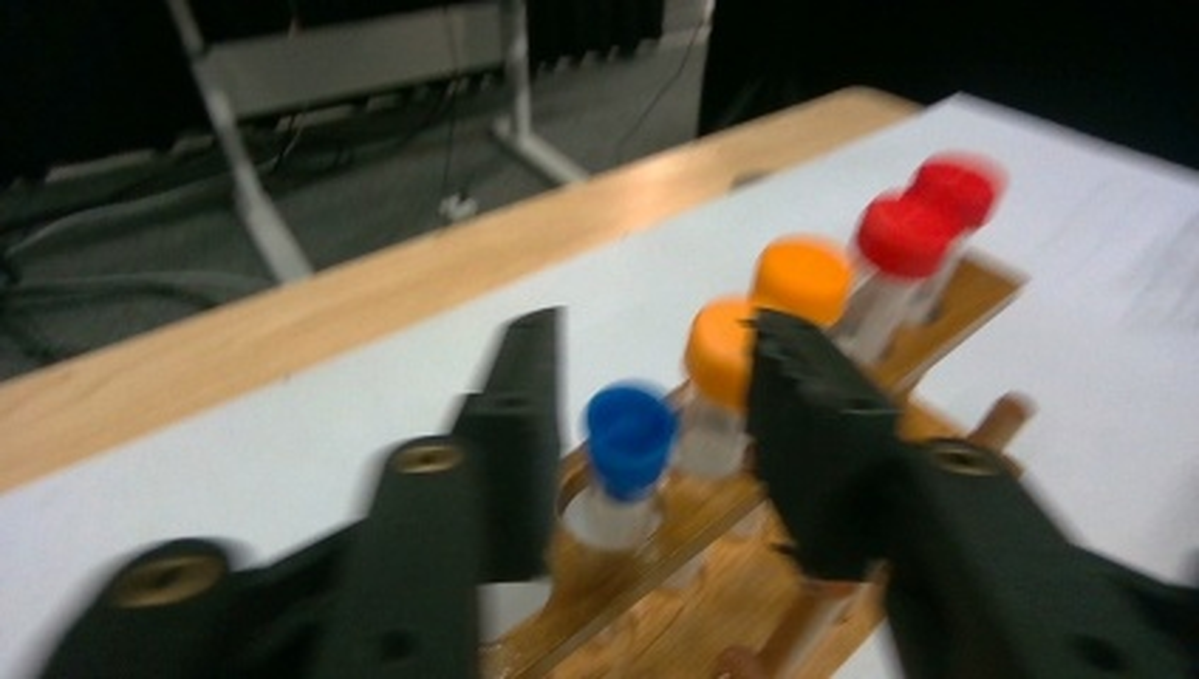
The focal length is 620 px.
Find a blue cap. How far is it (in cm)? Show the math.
Position in the image: (632, 417)
Endpoints: (632, 386), (632, 499)
Apparent span = 499 - 386 = 113 px
Real span ≈ 2.0 cm
Distance from the camera = focal length × real span / apparent span = 620 × 2.0 / 113 = 11.0 cm
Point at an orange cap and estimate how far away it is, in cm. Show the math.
Position in the image: (804, 273)
Endpoints: (758, 262), (850, 290)
Apparent span = √((850 - 758)² + (290 - 262)²) = 96 px
Real span ≈ 2.1 cm
Distance from the camera = focal length × real span / apparent span = 620 × 2.1 / 96 = 13.6 cm
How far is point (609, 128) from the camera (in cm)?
196.6
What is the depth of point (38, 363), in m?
1.137
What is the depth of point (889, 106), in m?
0.595
